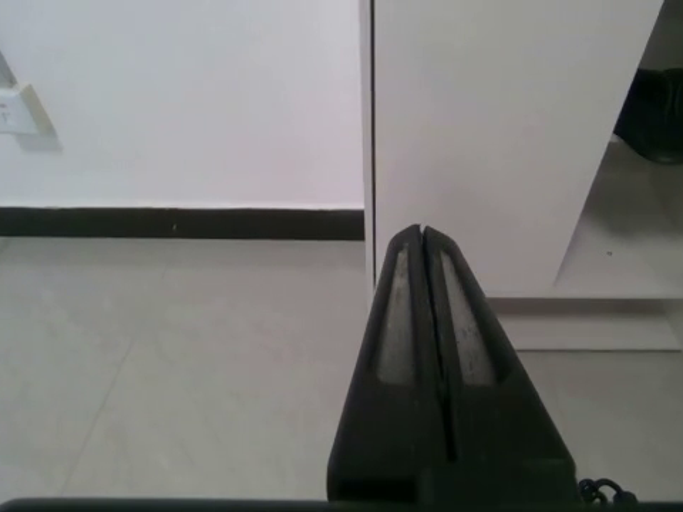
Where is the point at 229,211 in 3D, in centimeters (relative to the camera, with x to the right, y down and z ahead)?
(-17.7, -7.2, 76.0)

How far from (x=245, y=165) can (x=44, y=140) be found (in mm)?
286

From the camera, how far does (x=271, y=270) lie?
74.5 centimetres

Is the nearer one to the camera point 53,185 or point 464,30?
point 464,30

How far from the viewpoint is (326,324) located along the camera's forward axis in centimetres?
66.9

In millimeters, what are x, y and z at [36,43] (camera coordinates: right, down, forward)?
(-383, -268, 619)

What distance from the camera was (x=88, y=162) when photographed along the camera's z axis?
72.8 centimetres

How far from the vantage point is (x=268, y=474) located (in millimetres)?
527

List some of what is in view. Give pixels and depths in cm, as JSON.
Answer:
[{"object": "floor", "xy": [144, 371], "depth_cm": 63.0}]

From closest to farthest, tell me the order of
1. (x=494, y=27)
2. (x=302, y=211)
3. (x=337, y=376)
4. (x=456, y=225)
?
(x=494, y=27) → (x=456, y=225) → (x=337, y=376) → (x=302, y=211)

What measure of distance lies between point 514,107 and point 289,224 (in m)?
0.455

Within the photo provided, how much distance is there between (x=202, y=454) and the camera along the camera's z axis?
21.54 inches

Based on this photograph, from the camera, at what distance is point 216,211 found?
0.761 m

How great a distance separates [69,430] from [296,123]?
1.581ft

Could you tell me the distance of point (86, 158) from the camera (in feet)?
2.373

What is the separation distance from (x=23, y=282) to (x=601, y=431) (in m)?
0.853

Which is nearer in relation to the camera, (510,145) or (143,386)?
(510,145)

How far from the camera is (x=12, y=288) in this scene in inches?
29.35
